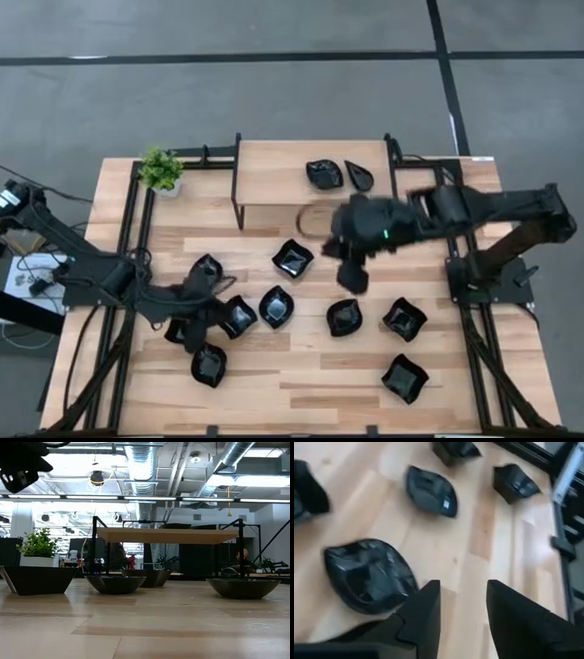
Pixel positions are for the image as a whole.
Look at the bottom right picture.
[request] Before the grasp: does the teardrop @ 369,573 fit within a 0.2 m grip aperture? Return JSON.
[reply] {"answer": true}
